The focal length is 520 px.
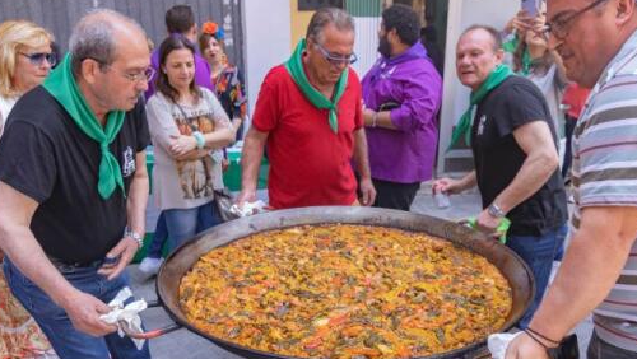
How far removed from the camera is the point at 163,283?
7.04 ft

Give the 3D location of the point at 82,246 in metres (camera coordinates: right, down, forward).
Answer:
(-1.04, 0.29, 2.29)

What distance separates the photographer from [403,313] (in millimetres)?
2151

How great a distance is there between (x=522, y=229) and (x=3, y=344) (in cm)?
294

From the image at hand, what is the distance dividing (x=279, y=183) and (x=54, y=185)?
1457 mm

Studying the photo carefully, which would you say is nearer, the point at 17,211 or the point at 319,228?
the point at 17,211

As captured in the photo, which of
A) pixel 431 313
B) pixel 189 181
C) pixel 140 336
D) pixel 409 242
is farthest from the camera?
pixel 189 181

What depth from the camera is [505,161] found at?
9.27 ft

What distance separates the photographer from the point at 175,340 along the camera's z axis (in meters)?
3.88

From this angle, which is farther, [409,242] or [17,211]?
[409,242]

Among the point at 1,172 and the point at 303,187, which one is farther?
the point at 303,187

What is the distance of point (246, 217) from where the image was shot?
9.32 feet

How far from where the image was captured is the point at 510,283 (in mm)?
2345

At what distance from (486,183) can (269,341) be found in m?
1.63

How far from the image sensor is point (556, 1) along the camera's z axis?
1.51 meters

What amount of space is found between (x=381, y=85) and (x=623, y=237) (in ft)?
9.42

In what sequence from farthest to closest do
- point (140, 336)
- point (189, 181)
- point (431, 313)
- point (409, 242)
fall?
point (189, 181)
point (409, 242)
point (431, 313)
point (140, 336)

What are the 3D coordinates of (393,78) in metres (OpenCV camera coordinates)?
(0.58, -0.78, 3.99)

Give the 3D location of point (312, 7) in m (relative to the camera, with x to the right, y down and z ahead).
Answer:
(-0.07, -2.06, 6.16)

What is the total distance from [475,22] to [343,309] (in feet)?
18.9

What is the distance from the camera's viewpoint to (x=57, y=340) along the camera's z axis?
234 centimetres

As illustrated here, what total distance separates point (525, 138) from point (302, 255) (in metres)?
1.29

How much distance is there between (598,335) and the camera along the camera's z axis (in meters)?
1.82
